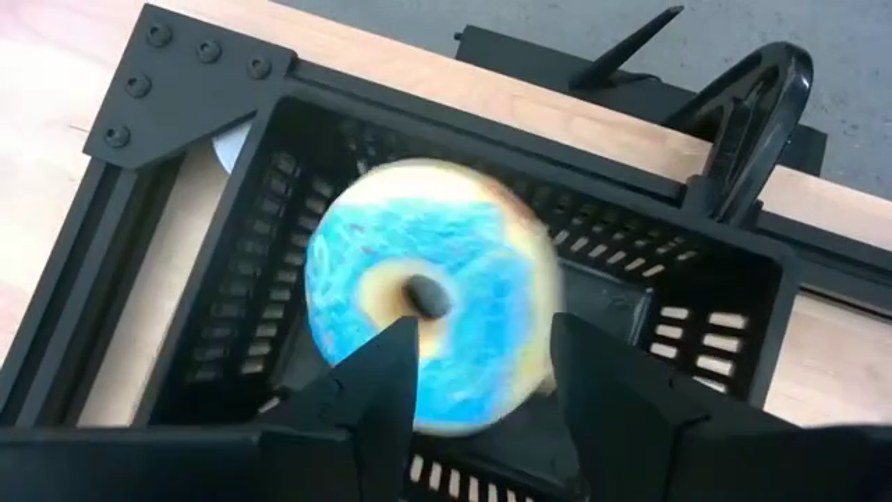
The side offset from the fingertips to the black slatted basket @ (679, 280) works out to 6.8 centimetres to the right.
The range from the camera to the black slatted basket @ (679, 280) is 15.2 centimetres.
